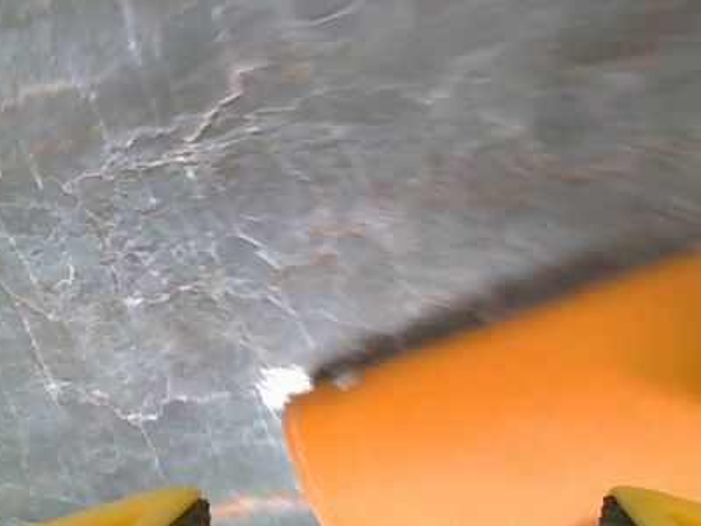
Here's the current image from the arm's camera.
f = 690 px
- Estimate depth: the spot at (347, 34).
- Roughly 13.0 centimetres.
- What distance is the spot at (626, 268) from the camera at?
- Roughly 12.2 centimetres.
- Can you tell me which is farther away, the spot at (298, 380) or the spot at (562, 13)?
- The spot at (298, 380).
